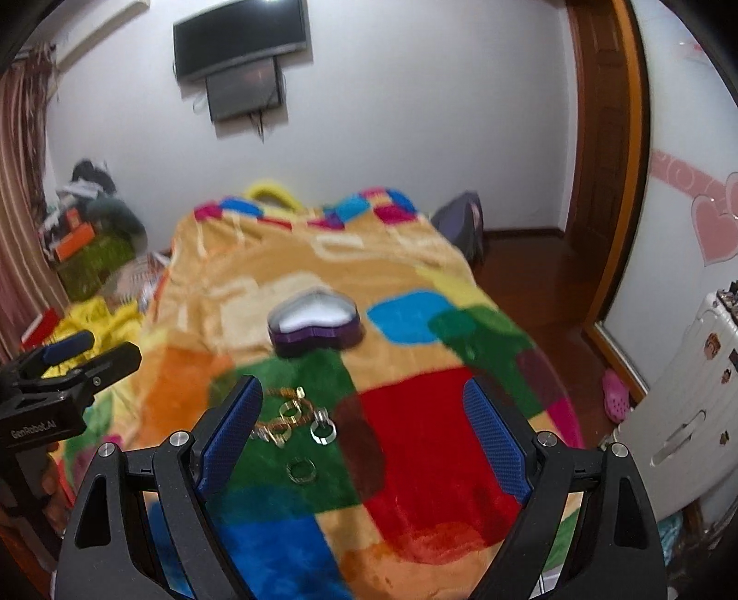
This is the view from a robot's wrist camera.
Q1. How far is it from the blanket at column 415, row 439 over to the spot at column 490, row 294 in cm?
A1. 128.6

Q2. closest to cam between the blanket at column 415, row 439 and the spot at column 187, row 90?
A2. blanket at column 415, row 439

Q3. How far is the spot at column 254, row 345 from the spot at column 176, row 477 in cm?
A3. 28.0

